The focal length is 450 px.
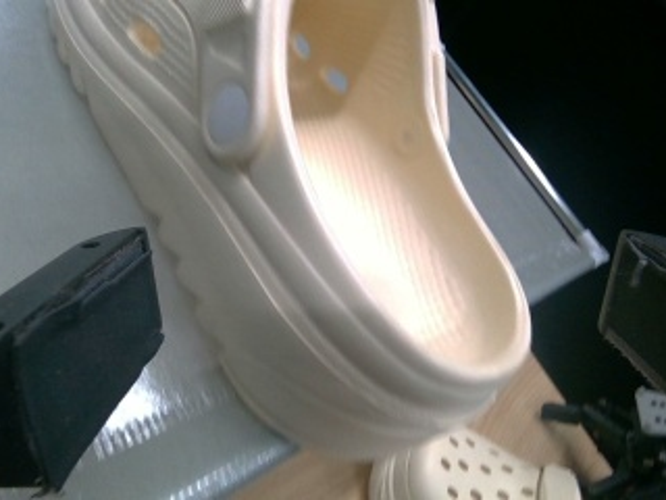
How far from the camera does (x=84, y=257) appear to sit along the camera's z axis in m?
0.076

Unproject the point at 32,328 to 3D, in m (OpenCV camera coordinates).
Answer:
(-0.039, 0.010, 0.059)

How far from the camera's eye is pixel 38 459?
0.062 metres

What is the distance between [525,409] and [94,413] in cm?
52.5

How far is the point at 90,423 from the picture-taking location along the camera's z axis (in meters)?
0.072

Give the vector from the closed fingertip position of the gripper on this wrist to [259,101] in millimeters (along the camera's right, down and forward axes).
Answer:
(-33, -40, 5)

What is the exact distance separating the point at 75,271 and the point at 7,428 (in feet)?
0.075

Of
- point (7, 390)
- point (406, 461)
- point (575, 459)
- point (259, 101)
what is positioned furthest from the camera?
point (575, 459)

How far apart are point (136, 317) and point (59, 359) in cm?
2.0

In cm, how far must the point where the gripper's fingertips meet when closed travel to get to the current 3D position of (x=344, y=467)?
29.2

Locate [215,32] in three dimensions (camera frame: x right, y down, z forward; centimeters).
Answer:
(-3.2, -5.9, 12.4)

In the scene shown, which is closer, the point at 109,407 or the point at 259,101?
the point at 109,407

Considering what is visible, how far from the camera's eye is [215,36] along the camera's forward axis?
0.408ft

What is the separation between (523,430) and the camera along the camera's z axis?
0.482 meters

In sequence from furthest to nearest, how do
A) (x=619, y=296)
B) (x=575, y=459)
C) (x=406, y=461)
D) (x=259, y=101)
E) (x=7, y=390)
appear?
1. (x=575, y=459)
2. (x=406, y=461)
3. (x=259, y=101)
4. (x=619, y=296)
5. (x=7, y=390)

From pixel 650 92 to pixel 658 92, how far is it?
0.013 m

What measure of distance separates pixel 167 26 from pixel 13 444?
12.6 cm

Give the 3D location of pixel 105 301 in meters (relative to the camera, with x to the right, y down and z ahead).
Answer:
(-0.037, 0.008, 0.075)

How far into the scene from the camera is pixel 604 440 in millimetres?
461

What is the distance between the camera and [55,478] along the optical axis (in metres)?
0.065

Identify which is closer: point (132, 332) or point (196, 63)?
point (132, 332)

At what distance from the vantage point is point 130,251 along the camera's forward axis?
0.082 meters

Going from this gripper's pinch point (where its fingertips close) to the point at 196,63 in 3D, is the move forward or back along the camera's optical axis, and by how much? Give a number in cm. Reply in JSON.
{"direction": "forward", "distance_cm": 2.2}

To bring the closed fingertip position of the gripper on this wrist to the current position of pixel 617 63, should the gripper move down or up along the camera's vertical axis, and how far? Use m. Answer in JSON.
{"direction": "up", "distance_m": 0.348}

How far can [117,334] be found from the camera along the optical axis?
0.258 feet

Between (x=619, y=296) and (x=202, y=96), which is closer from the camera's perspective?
(x=619, y=296)

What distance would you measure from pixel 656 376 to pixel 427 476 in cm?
27.1
